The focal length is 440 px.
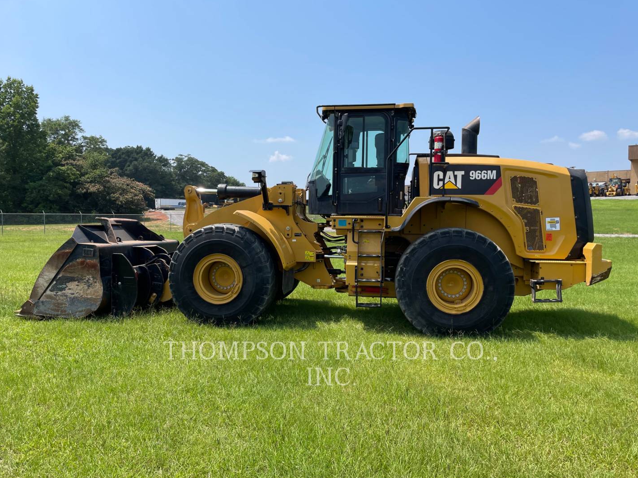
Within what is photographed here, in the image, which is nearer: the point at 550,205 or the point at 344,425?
the point at 344,425

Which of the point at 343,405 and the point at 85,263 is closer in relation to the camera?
the point at 343,405

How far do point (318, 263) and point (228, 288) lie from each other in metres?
1.26

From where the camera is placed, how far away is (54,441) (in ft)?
9.02

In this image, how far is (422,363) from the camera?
13.9 ft

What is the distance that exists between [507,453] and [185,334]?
142 inches

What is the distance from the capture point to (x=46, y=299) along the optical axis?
18.2ft

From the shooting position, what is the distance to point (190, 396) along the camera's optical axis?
11.0 ft

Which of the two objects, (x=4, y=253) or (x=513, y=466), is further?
(x=4, y=253)

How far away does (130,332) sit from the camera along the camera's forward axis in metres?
5.01

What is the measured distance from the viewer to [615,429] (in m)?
2.97

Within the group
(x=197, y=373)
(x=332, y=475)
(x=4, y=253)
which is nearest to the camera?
(x=332, y=475)

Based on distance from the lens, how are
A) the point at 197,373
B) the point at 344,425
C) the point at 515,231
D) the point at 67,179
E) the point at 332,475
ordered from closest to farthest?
the point at 332,475
the point at 344,425
the point at 197,373
the point at 515,231
the point at 67,179

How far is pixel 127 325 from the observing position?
5278 millimetres

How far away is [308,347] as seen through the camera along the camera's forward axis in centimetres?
460

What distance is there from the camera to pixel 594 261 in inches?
204

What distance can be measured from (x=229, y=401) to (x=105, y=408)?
0.88 meters

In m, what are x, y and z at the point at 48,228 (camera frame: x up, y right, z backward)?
(0.68, -16.74, -27.02)

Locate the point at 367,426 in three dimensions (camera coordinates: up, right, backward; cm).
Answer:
(-128, 33, -296)

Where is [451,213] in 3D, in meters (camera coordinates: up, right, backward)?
(0.34, 1.75, -5.77)

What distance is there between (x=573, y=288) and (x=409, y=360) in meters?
6.28

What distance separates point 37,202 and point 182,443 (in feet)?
158

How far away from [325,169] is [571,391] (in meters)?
3.79
